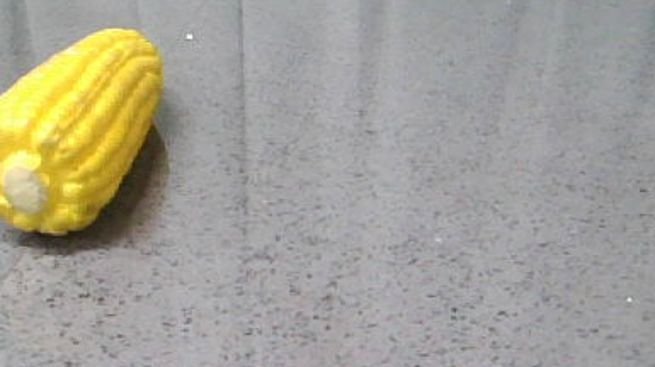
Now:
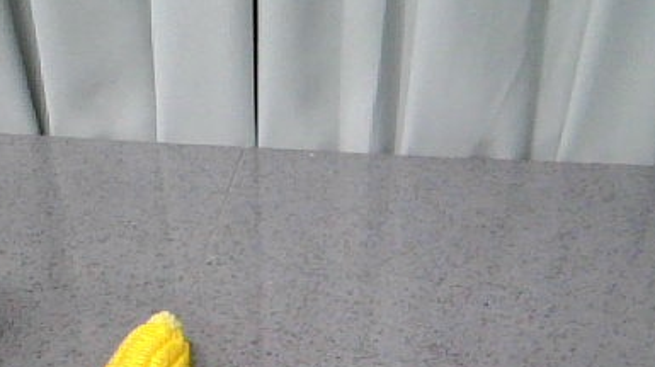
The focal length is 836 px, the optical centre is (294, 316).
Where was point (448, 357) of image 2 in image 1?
[450, 97]
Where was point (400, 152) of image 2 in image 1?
out of view
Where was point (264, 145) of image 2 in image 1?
out of view
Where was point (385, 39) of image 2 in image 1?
out of view
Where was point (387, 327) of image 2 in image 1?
[382, 79]
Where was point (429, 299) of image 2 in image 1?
[428, 63]
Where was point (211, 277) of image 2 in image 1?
[189, 50]
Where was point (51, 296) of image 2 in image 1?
[12, 59]
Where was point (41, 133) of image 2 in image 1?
out of view
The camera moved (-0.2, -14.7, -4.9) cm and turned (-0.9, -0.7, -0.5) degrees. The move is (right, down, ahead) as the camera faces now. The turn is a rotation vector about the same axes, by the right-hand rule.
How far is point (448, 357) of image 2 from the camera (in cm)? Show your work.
Same point in image 1: (450, 97)
Lens distortion: small
With the camera's turn undone = (450, 97) rotated by (0.9, 0.7, 0.5) degrees = (463, 84)
Shift in y = 84 - 357 = -273 px
Pixels from centre = 84 - 316 = -232 px
Depth = (focal length * move down - pixels from centre * move ahead) / shift = (836 * (-14.7) - (-232) * (-4.9)) / (-273) = (-12289.2 - 1136.8) / (-273) = -13426 / (-273) = 49.2 cm
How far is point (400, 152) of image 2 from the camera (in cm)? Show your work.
Same point in image 1: out of view, so can't triangulate
Depth ≈ 74.8 cm
